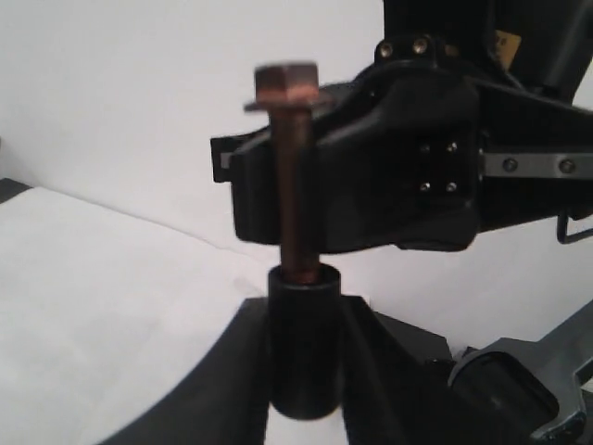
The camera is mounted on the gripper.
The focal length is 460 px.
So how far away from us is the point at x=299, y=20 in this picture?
0.610 metres from the camera.

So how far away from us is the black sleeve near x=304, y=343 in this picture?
0.100 metres from the camera.

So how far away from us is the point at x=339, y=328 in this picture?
0.103 metres from the camera.

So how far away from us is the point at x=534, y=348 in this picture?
0.433 metres from the camera.

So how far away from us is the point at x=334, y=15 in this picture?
0.600 metres from the camera.

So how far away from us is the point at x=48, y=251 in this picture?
0.623 metres from the camera.

